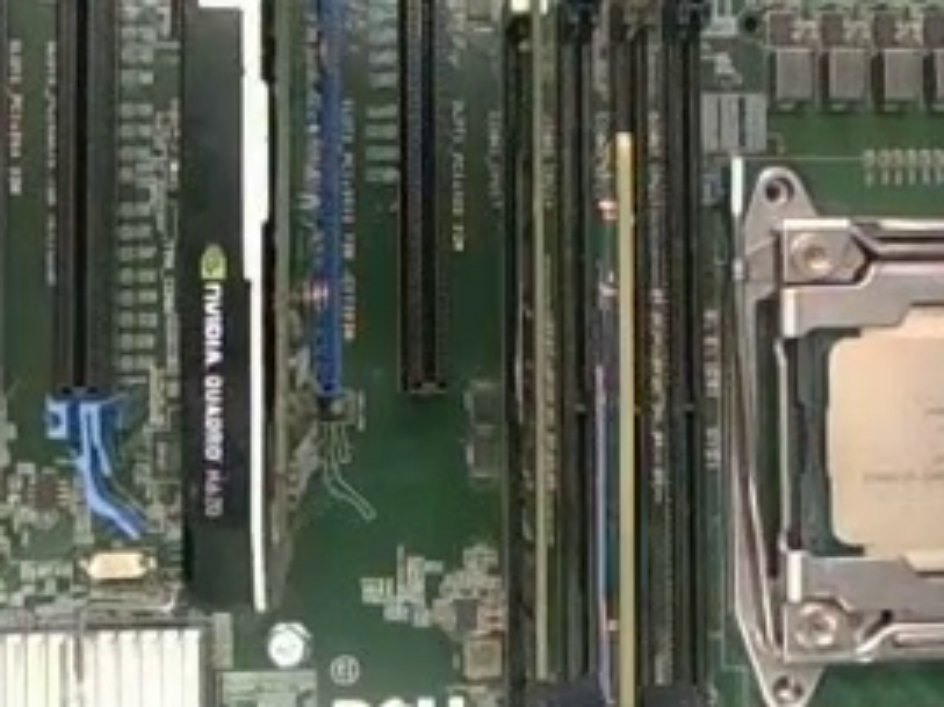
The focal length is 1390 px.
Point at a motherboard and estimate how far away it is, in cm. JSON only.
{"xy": [384, 217], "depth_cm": 25.8}
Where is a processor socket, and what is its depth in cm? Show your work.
Pixel: (928, 478)
Opposite edges: (922, 219), (934, 658)
Apparent size = sqrt((934 - 922)**2 + (658 - 219)**2) = 439 px
Real size ~ 8.3 cm
Distance from the camera = focal length * real size / apparent size = 1390 * 8.3 / 439 = 26.3 cm
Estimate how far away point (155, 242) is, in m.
0.253
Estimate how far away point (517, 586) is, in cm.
25.6
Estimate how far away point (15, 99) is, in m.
0.253
